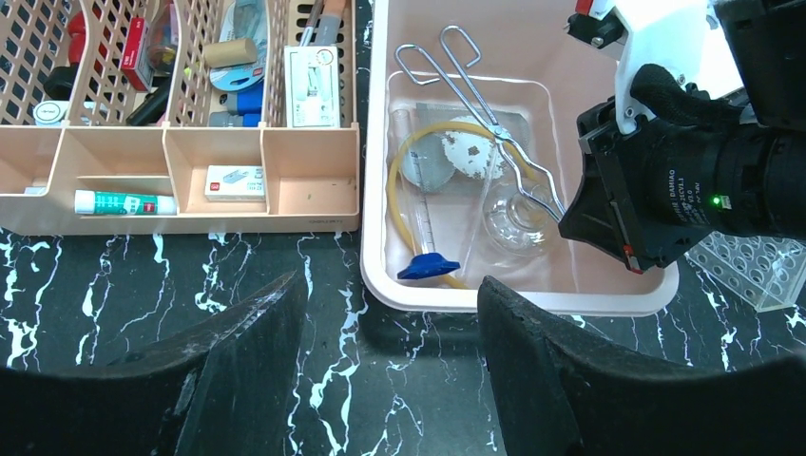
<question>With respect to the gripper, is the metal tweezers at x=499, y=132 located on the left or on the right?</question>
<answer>right</answer>
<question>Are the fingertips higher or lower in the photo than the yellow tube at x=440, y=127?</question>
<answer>lower</answer>
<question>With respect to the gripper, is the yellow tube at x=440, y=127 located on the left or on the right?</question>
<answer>right</answer>
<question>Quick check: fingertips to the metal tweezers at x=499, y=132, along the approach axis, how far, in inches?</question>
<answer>11.6</answer>
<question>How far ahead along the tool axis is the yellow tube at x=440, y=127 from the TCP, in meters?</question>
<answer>0.286</answer>
